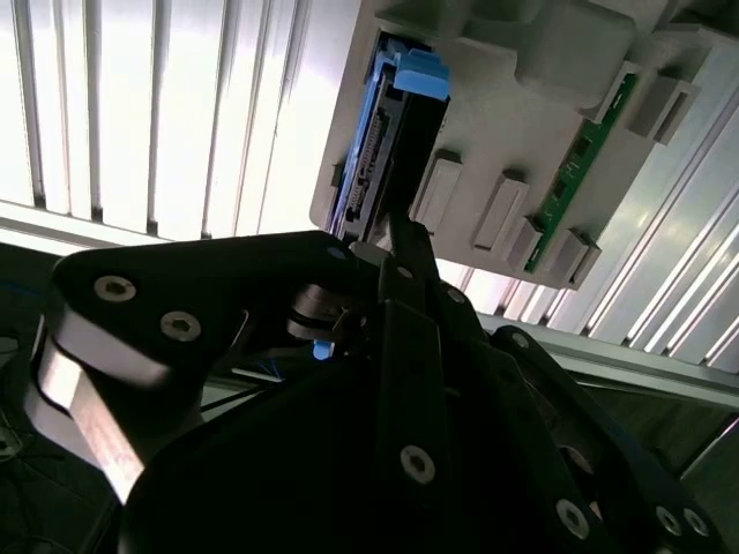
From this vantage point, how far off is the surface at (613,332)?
385 mm
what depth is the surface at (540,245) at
309 mm
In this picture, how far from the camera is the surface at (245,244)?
106 mm
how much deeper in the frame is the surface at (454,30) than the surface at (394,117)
117 mm
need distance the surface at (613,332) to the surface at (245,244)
371 mm
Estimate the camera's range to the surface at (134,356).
71 mm
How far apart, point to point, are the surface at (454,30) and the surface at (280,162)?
137 mm
